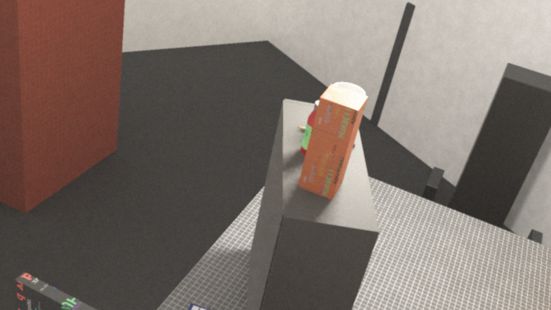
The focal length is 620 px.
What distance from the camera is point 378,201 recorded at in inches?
83.91

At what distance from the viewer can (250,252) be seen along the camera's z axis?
178.1 cm

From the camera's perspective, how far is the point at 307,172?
3.962 feet

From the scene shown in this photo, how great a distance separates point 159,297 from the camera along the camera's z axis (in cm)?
272.3

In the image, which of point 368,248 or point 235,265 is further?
point 235,265

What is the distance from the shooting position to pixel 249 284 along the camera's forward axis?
1621mm

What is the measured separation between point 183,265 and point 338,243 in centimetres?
186.2

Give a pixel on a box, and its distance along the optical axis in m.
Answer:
[331, 141], 1.156 m

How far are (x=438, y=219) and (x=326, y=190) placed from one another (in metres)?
1.02

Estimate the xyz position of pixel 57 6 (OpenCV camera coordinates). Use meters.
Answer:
(-0.944, -0.643, 2.665)

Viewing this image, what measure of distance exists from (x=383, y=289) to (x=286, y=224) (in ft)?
2.38

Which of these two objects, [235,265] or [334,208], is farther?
[235,265]

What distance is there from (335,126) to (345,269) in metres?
0.28

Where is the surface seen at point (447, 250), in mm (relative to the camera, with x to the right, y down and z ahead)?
(547, 302, 1977)

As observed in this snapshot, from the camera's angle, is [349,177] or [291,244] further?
[349,177]

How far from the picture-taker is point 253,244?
5.657 ft

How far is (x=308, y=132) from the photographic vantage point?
1306 millimetres

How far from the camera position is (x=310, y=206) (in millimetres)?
1185
